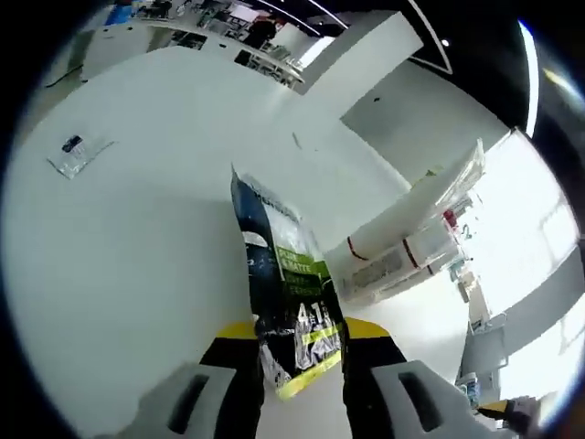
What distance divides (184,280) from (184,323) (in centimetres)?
2.8

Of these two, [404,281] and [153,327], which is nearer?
[153,327]

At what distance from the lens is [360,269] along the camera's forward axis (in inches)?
6.40

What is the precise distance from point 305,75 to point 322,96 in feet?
1.448

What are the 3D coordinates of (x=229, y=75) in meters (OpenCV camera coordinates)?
(-0.193, -0.418, 0.367)

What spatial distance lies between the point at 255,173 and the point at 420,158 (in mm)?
2652

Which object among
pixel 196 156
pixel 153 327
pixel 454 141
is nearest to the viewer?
pixel 153 327

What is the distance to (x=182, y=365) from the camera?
73 mm

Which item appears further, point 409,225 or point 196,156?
point 196,156

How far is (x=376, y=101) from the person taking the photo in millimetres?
2547

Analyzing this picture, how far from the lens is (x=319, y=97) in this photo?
6.823 ft

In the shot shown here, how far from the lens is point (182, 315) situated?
9.1cm

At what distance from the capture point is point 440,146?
187.4cm

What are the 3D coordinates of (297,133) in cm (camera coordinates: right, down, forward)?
(-0.8, -19.6, 35.7)

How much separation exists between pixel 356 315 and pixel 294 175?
0.619 feet

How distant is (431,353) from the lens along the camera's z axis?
23.8cm

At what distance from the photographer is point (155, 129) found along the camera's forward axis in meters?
0.142
